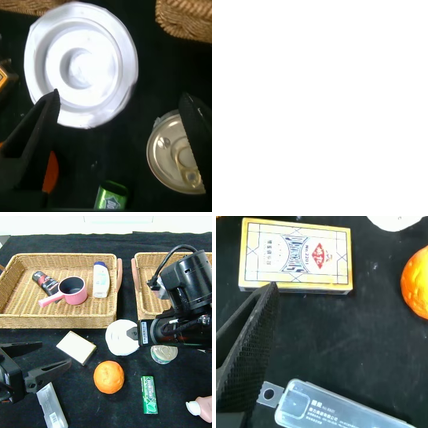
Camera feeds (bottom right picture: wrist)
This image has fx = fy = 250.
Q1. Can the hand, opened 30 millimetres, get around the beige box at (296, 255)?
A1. nope

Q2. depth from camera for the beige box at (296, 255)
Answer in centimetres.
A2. Depth: 22.1 centimetres.

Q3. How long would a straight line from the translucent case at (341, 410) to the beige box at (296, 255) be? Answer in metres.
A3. That's roughly 0.135 metres.

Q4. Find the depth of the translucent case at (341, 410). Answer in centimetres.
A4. Maybe 20.6 centimetres.

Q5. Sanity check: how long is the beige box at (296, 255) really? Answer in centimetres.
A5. Maybe 9.5 centimetres.

